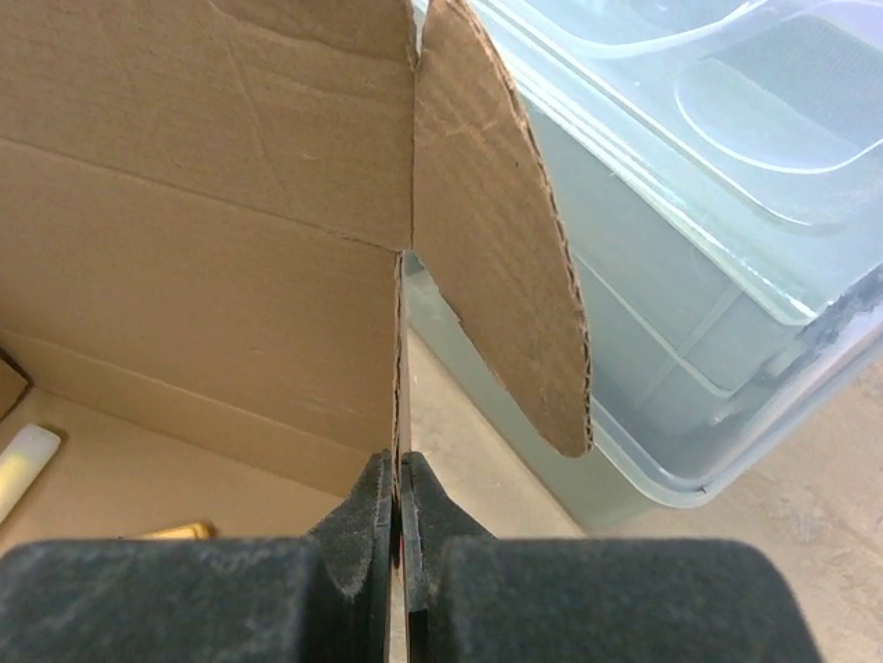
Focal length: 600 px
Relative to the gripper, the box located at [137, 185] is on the left.
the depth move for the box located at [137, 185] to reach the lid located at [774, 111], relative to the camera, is farther
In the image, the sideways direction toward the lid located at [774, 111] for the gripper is right.
